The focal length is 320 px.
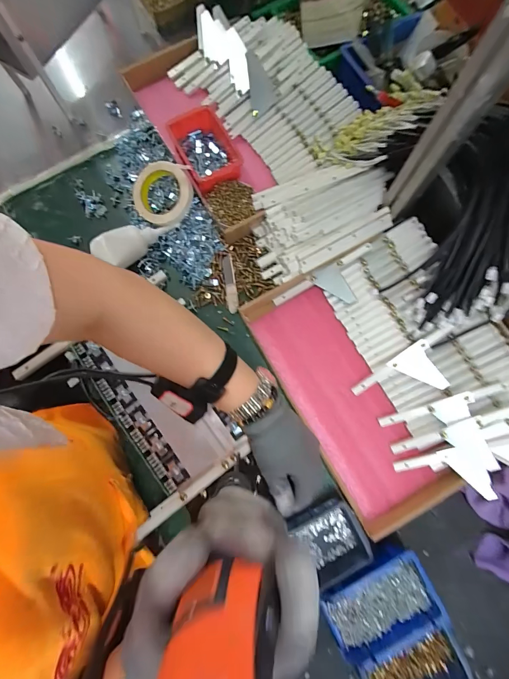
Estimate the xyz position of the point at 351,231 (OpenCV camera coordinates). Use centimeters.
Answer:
(17.4, -19.4, 57.6)

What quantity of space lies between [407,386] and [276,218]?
0.37 m

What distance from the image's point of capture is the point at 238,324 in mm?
600

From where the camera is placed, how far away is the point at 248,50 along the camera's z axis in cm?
66.0

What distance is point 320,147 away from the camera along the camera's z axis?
617 mm

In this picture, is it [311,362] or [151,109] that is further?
[151,109]

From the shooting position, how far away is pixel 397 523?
49.3cm

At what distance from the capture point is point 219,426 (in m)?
0.43

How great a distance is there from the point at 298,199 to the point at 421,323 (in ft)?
1.00

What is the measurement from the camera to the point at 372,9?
647 mm

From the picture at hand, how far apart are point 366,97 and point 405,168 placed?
0.20 m

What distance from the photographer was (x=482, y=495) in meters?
0.49

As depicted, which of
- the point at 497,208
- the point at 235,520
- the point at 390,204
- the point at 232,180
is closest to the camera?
the point at 235,520

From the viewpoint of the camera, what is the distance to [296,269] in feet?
1.85

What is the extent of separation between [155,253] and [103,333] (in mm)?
383

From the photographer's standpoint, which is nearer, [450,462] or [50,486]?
[50,486]

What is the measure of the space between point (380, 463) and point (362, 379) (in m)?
0.14

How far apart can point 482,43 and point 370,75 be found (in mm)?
345

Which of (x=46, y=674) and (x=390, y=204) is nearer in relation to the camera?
(x=46, y=674)

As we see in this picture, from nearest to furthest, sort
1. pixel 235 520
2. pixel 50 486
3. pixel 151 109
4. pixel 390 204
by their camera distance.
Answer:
pixel 235 520 → pixel 50 486 → pixel 390 204 → pixel 151 109

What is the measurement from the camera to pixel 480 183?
0.45 meters

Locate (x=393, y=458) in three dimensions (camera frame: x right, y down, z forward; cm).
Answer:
(23.2, 19.9, 53.5)

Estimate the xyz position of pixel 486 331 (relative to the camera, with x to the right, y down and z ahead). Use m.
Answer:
(0.372, -0.013, 0.514)
